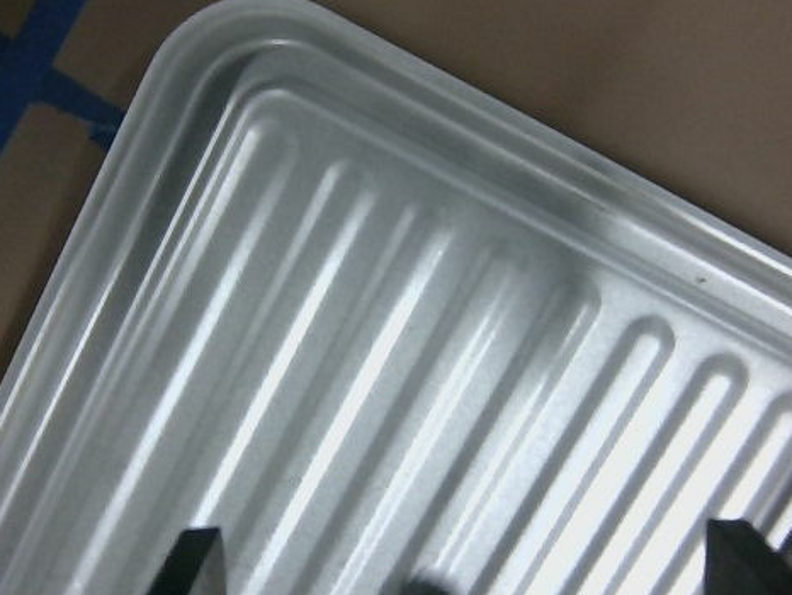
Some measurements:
pre-approach TCP alignment for the ribbed metal tray at pixel (361, 323) (millimetres; positive means right and up) = -22, +40
fingertip approach distance the ribbed metal tray at pixel (361, 323) (millimetres) = 33
